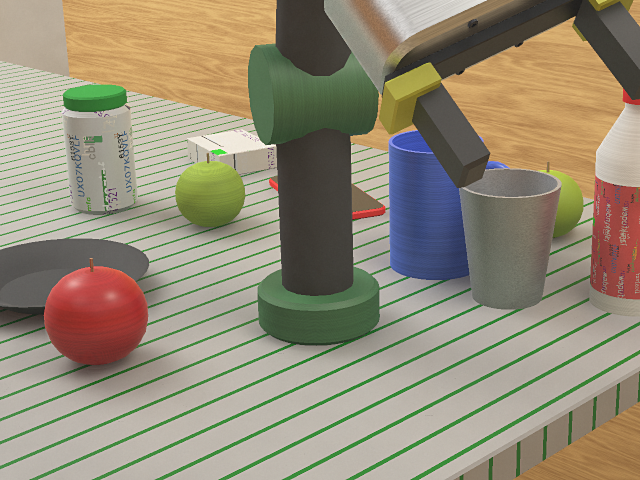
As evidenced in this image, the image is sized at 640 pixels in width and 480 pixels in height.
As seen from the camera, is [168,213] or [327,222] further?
[168,213]

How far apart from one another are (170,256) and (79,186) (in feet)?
0.564

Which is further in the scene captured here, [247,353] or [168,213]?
[168,213]

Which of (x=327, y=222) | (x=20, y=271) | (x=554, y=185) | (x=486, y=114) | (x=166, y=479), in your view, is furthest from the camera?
(x=486, y=114)

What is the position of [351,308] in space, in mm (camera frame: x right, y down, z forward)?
(24, 53, 954)

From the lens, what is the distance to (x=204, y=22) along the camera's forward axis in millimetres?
2067

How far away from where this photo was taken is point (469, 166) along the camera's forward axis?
54.0cm

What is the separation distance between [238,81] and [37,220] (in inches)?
32.28

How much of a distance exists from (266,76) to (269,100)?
18 mm

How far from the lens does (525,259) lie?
39.28 inches

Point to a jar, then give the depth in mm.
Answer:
[99,149], 1257 mm

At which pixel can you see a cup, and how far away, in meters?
[509, 235], 0.987 meters

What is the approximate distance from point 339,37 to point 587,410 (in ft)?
1.044

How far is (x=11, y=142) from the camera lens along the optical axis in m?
1.577

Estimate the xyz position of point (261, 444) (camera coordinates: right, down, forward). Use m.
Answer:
(-0.039, 0.135, 0.816)

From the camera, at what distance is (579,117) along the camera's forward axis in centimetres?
157.1

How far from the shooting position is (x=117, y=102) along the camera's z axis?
1.256m

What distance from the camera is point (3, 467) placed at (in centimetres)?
79.7

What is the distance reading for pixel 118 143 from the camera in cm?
126.4
